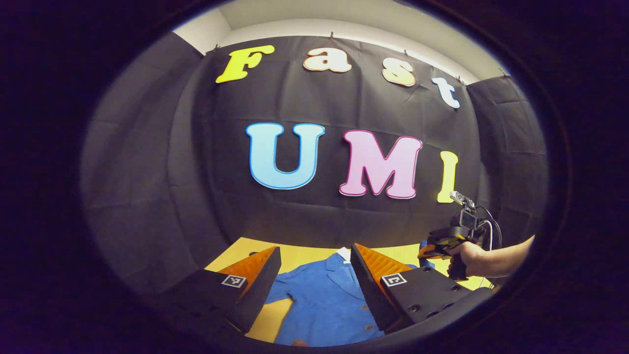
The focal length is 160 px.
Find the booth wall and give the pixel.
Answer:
(147, 172)

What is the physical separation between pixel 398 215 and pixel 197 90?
135.2cm

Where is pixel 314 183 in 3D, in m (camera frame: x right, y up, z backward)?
(0.004, -0.016, -0.679)

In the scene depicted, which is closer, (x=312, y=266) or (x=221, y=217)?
(x=312, y=266)

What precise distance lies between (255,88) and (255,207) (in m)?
0.650

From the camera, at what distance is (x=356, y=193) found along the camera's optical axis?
68.3cm

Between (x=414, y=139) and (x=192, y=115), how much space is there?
3.786 ft

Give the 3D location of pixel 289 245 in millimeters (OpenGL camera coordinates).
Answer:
(-124, -379, -742)

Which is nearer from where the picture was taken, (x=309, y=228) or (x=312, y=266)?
(x=312, y=266)

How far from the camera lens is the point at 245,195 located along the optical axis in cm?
68.1

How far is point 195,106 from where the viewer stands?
0.577 m

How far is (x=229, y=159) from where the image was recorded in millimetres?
648

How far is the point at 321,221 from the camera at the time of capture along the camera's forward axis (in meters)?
0.717

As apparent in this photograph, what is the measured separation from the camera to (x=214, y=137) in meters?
0.625

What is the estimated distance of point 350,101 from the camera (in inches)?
24.14

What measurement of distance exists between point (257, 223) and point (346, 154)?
1.834ft

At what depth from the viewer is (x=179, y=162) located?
1.911ft
